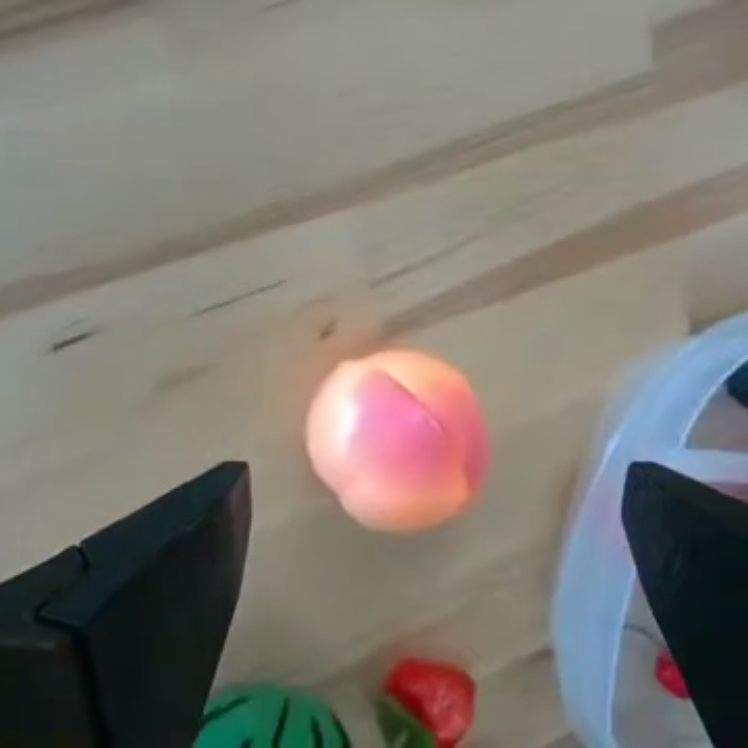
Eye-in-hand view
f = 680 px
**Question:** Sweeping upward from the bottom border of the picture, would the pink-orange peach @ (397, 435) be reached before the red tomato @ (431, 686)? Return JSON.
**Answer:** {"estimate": "no"}

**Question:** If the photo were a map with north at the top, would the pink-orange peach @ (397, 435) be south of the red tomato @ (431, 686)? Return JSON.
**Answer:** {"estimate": "no"}

